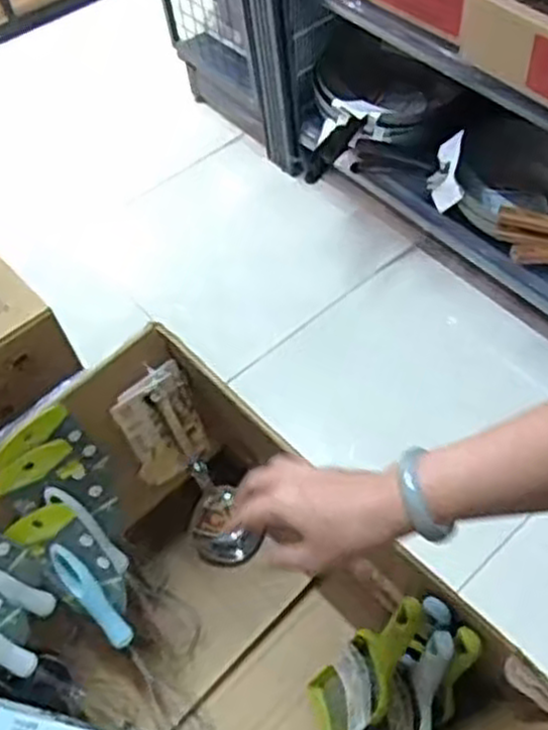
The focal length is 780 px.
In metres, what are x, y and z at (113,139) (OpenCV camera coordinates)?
(-0.430, -0.610, 2.101)

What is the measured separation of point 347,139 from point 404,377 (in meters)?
0.502

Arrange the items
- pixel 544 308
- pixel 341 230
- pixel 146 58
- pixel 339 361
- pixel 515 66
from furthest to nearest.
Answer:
pixel 146 58 > pixel 341 230 > pixel 339 361 > pixel 544 308 > pixel 515 66

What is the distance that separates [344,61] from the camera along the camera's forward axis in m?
1.656

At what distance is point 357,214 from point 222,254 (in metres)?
0.330

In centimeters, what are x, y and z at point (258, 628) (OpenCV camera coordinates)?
(-1.4, 28.0, 88.8)

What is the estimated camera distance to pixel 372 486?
508 mm

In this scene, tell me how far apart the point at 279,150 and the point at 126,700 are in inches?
52.37

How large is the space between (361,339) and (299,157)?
1.641 ft

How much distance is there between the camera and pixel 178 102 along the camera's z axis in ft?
6.761

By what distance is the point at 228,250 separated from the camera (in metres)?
1.842

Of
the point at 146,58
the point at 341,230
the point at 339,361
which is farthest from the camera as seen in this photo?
the point at 146,58

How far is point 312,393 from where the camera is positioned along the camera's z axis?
1.657 metres

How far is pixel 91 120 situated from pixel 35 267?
53.5 cm

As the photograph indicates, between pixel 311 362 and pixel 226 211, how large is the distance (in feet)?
1.515

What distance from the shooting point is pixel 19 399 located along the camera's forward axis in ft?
2.520

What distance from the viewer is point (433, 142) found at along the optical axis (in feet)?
5.491

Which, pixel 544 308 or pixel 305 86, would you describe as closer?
pixel 544 308

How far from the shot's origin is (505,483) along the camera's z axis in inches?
18.31

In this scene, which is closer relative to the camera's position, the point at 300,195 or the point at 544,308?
the point at 544,308

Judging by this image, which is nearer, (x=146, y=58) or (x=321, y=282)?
(x=321, y=282)

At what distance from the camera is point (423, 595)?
1.970 feet

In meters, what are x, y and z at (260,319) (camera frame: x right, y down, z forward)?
(-0.028, -0.108, 1.797)
